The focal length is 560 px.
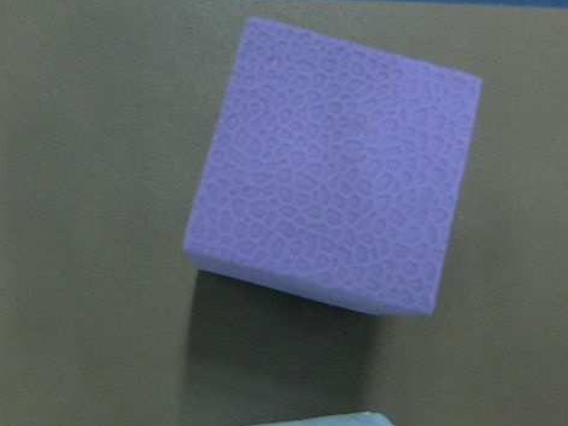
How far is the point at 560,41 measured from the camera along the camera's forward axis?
0.21m

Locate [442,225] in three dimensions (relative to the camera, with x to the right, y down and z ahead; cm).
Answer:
(3.8, 0.3, 13.7)

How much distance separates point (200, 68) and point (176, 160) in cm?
3.5

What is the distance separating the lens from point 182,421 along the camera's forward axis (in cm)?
18.1

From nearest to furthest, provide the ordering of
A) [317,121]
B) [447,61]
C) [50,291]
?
[317,121] → [50,291] → [447,61]

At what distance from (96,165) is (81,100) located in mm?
24

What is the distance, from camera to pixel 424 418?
0.19 meters

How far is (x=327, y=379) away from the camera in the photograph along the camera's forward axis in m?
0.19

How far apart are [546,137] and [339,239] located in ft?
0.38

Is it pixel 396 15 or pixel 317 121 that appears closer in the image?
pixel 317 121

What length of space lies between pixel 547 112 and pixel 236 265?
0.458 feet

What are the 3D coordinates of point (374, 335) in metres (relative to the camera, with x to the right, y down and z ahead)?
(0.031, 0.042, 0.191)

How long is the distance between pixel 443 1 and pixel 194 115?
0.334ft

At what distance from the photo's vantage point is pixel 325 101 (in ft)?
0.46

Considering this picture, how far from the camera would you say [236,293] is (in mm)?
189

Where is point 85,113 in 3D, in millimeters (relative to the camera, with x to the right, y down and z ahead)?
(-70, -35, 194)

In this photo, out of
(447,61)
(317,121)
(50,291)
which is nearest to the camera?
(317,121)

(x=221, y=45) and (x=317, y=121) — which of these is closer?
(x=317, y=121)

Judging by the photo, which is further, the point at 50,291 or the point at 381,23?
the point at 381,23

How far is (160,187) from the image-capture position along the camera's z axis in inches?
7.57

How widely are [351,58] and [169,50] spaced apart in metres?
0.09

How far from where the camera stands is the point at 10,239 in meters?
0.18

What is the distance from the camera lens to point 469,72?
0.21 meters
